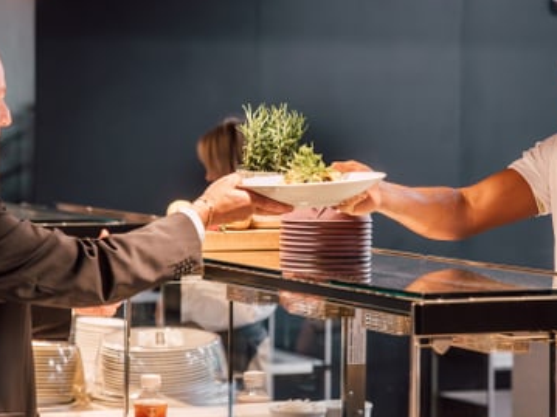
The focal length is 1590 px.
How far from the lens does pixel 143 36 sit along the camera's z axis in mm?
8189

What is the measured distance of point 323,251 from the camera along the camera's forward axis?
2.57 m

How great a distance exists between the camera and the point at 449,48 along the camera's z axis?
8416mm

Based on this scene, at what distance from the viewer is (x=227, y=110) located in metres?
8.29

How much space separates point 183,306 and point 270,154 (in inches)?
23.2

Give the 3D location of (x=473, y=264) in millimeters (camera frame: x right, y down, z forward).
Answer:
(320, 92, 2588)

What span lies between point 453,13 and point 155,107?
1660 millimetres

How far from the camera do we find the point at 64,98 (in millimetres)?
8118

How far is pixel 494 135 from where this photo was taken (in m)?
8.48

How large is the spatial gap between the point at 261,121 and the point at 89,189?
17.8 ft

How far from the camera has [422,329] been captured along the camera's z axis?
2.07 meters

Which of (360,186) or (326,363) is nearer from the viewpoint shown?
(360,186)

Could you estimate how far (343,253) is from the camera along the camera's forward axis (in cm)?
256

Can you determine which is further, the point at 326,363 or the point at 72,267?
the point at 326,363

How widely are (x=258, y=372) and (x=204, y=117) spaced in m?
5.23

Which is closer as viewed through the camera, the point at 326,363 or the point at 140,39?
the point at 326,363

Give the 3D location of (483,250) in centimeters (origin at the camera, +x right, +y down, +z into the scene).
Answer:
(110, 23, 852)

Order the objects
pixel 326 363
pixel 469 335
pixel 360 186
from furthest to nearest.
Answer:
pixel 326 363 > pixel 360 186 > pixel 469 335

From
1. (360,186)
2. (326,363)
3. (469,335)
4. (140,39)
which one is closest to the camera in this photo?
(469,335)

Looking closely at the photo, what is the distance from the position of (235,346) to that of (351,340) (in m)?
0.25

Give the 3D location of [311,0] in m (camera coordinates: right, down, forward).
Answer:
(0.17, -1.09, 8.33)

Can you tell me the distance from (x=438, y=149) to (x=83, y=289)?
619cm

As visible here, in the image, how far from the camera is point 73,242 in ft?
7.79
